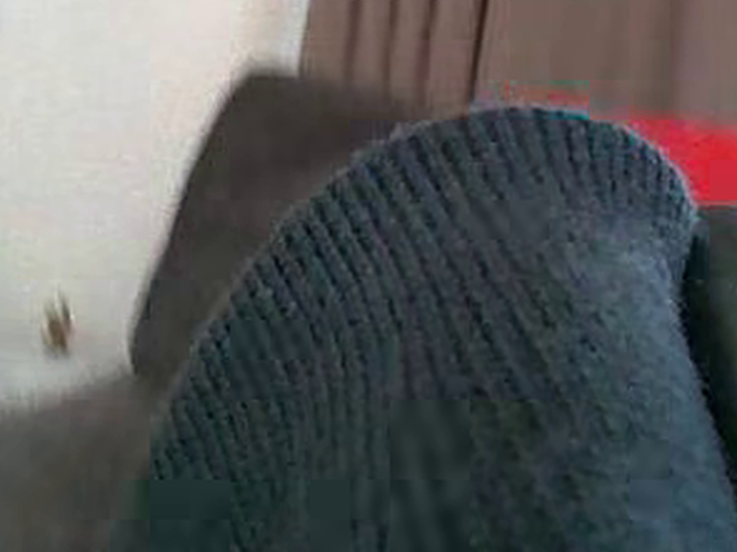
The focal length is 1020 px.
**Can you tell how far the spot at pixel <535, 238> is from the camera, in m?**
roughly 0.070m

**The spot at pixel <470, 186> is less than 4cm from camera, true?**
nope

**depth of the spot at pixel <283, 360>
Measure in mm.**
roughly 76mm

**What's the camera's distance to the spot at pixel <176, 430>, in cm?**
roughly 8.2cm

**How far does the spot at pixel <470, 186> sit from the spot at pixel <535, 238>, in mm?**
roughly 7mm

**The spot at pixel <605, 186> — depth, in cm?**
roughly 7.7cm

